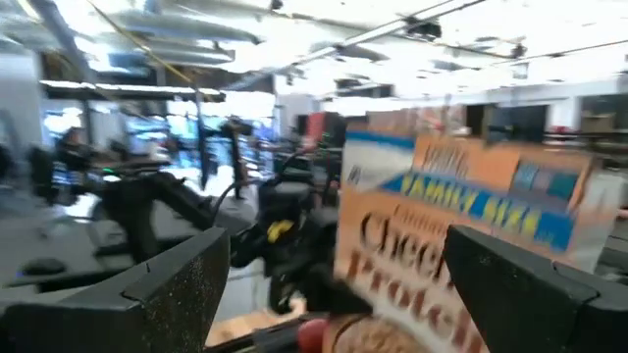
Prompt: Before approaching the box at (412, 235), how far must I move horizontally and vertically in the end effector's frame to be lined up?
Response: right: 78 mm, down: 91 mm

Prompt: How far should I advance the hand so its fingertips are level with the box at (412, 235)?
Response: about 151 mm

